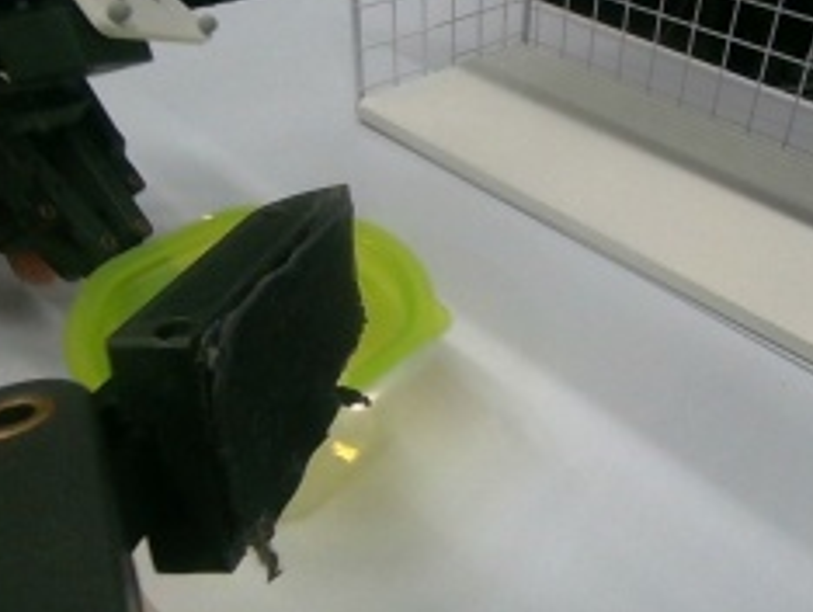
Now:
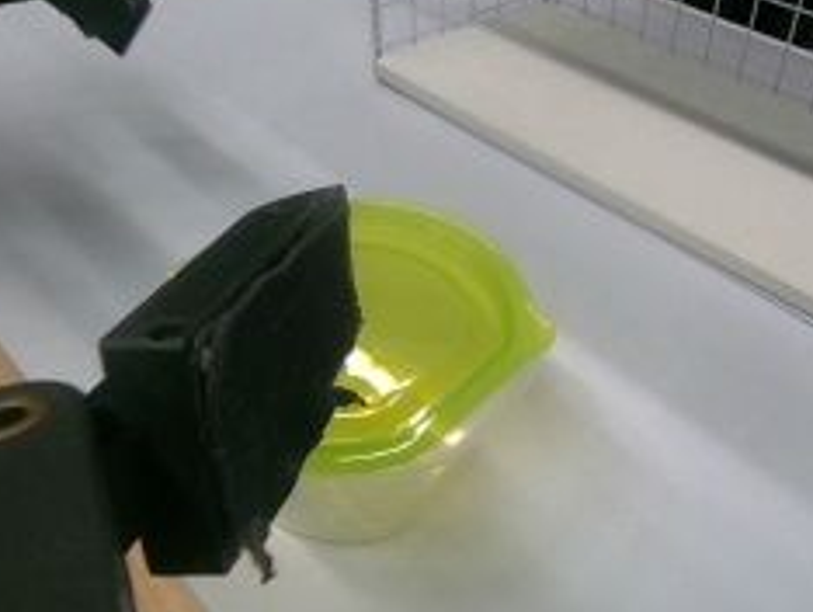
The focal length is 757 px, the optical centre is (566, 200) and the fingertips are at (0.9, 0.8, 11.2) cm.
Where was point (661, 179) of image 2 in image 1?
[637, 215]
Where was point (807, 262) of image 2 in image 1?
[778, 295]
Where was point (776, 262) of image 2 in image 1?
[748, 295]
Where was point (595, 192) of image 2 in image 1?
[573, 229]
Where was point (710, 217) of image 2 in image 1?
[684, 252]
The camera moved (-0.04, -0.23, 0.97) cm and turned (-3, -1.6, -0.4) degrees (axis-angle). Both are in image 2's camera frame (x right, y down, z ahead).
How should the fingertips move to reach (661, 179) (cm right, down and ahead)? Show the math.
In image 1: (637, 215)
Lens distortion: small
Corrected for the turn = (637, 215) rotated by (3, 1.6, 0.4) degrees = (658, 176)
Parallax in x = 658 - 661 = -3 px, too small to triangulate
Estimated depth ≈ 37.6 cm
Right of the camera = (x - centre x) · depth / focal length = (661 - 566) · 37.6 / 757 = 4.7 cm
Down from the camera = (y - centre y) · depth / focal length = (179 - 200) · 37.6 / 757 = -1.0 cm
From the fingertips = (right, down, depth) - fingertips = (4.7, -1.0, 37.6) - (0.9, 0.8, 11.2) = (3.8, -1.8, 26.4) cm
Would the fingertips close on that exact spot? no
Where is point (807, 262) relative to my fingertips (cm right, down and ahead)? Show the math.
In image 1: (778, 295)
Lens distortion: small
Corrected for the turn = (778, 295) rotated by (3, 1.6, 0.4) degrees = (799, 257)
Parallax in x = 799 - 807 = -8 px, too small to triangulate
Estimated depth ≈ 33.3 cm
Right of the camera = (x - centre x) · depth / focal length = (807 - 566) · 33.3 / 757 = 10.6 cm
Down from the camera = (y - centre y) · depth / focal length = (262 - 200) · 33.3 / 757 = 2.7 cm
From the fingertips = (right, down, depth) - fingertips = (10.6, 2.7, 33.3) - (0.9, 0.8, 11.2) = (9.7, 1.9, 22.1) cm
Would the fingertips close on that exact spot? no
